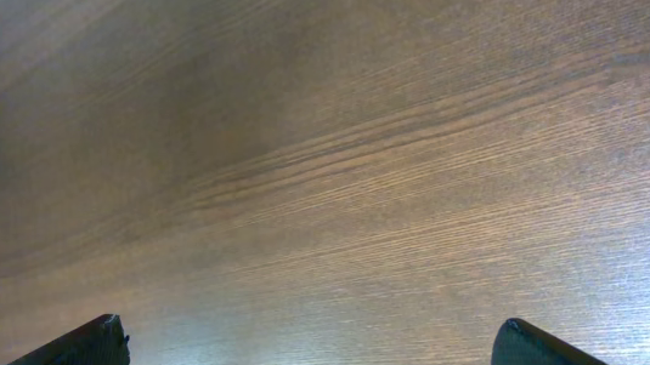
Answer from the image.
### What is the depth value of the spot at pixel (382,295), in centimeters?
34

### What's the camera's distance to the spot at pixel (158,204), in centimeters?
45

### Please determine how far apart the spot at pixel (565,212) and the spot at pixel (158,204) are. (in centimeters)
40

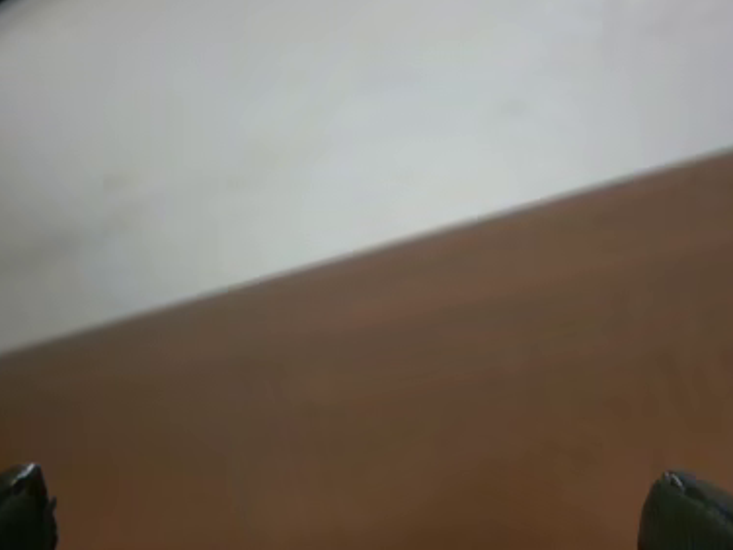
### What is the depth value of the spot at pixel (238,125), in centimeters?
66

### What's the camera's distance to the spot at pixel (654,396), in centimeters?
35

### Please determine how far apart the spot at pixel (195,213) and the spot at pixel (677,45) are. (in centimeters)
51

